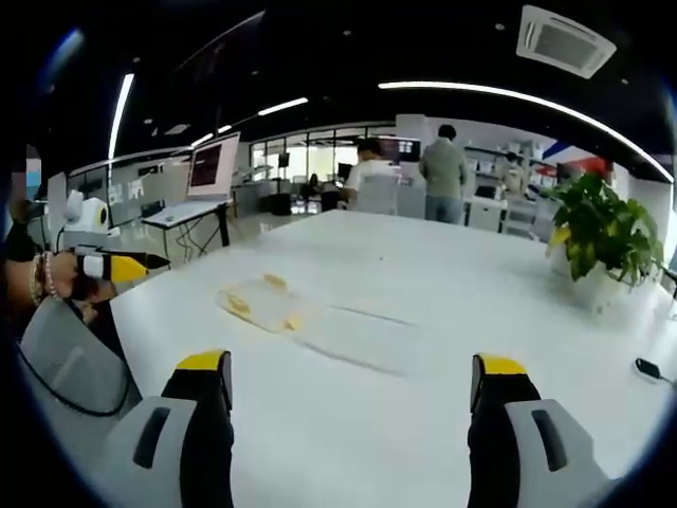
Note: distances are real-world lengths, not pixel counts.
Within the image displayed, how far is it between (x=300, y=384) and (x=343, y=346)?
86mm

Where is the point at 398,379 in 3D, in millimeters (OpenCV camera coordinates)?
(62, 148, 238)

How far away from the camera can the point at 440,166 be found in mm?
2228

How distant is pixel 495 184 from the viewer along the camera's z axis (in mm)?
4252

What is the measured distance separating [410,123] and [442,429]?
5723 millimetres

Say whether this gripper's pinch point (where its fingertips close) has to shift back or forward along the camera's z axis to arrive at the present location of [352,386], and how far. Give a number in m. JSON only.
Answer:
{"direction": "forward", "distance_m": 0.102}

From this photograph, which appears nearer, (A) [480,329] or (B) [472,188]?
(A) [480,329]

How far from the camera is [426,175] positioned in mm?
2404

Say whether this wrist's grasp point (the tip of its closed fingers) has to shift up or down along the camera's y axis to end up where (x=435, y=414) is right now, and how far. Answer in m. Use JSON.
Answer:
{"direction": "down", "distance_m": 0.114}

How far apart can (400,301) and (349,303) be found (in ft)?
0.312

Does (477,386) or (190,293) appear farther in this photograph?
(190,293)

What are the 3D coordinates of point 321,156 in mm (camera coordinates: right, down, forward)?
(-676, -2661, 5412)

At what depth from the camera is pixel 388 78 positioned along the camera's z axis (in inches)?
128.60

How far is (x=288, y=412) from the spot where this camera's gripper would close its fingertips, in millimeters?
146

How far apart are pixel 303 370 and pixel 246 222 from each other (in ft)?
15.137

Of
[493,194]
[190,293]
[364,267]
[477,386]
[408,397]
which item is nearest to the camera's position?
[477,386]

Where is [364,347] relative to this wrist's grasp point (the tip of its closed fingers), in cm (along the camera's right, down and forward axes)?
(1.3, 6.9, 16.5)

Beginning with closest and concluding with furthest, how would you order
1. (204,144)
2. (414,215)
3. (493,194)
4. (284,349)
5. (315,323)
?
(284,349), (315,323), (204,144), (414,215), (493,194)

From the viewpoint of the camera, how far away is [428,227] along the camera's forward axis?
965mm

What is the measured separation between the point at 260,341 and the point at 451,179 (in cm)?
254.3

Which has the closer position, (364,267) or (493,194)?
(364,267)

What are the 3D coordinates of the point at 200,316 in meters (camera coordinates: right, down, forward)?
(-0.264, 0.107, 0.331)

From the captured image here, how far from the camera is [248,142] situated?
5.380 metres

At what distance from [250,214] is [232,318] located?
524.1 centimetres

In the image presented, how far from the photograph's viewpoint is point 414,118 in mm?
4457

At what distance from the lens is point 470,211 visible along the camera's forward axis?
2603 millimetres

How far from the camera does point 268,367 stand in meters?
0.250
